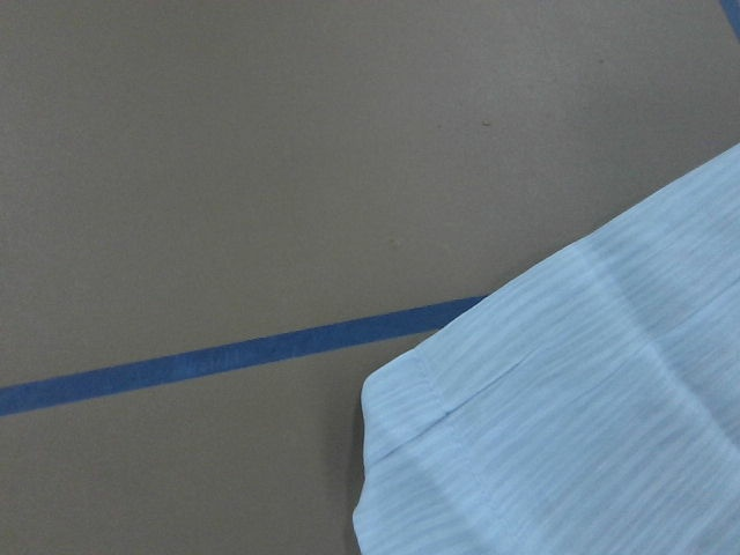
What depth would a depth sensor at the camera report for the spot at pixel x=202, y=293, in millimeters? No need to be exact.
205
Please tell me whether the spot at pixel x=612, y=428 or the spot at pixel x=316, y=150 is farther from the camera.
spot at pixel x=316, y=150
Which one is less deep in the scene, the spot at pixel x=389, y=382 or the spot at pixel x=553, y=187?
spot at pixel x=389, y=382
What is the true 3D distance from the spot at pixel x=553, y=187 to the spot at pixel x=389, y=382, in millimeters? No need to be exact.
109
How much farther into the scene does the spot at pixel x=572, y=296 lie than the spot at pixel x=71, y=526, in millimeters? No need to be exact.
31
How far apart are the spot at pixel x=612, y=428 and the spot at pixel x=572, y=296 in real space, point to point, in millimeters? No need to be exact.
50
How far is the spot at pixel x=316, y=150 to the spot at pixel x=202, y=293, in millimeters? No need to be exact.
75
